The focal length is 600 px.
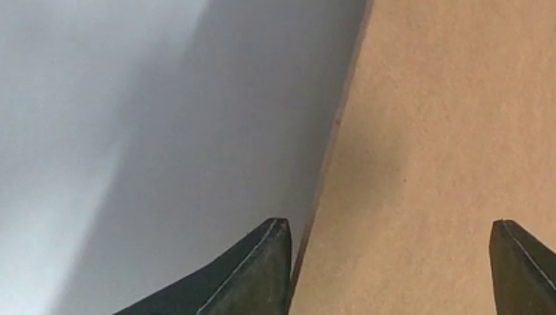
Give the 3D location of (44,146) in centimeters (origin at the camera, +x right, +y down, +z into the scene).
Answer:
(-6.0, -0.3, 17.4)

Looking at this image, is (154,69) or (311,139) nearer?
(154,69)

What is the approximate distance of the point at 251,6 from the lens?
195mm

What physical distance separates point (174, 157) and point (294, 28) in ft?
0.190

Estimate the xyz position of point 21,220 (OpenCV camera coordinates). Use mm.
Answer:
(-66, 17, 176)

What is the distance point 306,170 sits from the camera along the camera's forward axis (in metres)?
0.226

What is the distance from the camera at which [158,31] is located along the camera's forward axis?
0.182m

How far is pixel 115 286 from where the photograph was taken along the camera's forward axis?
0.197 meters

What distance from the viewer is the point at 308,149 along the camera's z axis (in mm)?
224

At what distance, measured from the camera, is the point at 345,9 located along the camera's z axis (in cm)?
21.5

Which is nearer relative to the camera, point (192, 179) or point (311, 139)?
point (192, 179)

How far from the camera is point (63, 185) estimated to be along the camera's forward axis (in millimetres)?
180

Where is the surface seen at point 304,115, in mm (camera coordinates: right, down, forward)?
(10, -15, 219)

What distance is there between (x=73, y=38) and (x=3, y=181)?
0.041 m

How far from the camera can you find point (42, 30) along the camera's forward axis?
0.543 feet

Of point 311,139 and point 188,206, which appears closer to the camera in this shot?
point 188,206

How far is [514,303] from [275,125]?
0.389 ft

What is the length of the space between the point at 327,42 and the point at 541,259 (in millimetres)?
130

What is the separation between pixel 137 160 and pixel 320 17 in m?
0.077

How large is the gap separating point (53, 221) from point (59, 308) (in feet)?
0.089

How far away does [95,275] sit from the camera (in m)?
0.192
